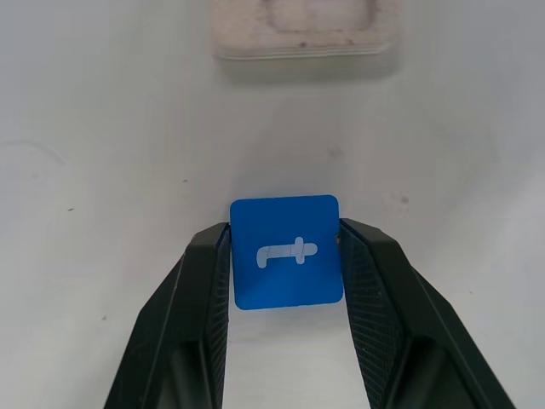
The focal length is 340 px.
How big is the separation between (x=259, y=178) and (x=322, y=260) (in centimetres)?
3.2

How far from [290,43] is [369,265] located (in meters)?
0.066

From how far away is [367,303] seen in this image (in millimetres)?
74

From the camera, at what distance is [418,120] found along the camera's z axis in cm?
10.9

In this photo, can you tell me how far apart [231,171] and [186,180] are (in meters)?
0.014

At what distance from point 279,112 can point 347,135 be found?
2.3 centimetres

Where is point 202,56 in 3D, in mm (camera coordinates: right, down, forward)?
(-20, -44, 101)

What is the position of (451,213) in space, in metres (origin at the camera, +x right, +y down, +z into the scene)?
(0.062, 0.003, 0.112)

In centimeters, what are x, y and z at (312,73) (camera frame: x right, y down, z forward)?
(1.3, -4.0, 10.3)

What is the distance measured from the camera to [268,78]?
0.336 feet

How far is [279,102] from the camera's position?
0.104 metres

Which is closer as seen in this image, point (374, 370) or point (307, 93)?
point (374, 370)

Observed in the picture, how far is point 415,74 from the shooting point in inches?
4.24

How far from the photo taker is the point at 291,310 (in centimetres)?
10.7

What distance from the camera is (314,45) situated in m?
0.098

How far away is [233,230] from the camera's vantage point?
9.5 cm

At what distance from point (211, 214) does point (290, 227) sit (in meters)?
0.027

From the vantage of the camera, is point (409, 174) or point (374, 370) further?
point (409, 174)

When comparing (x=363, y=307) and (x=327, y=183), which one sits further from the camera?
(x=327, y=183)

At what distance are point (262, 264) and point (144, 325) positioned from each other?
0.039 m

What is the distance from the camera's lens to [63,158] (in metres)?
0.102
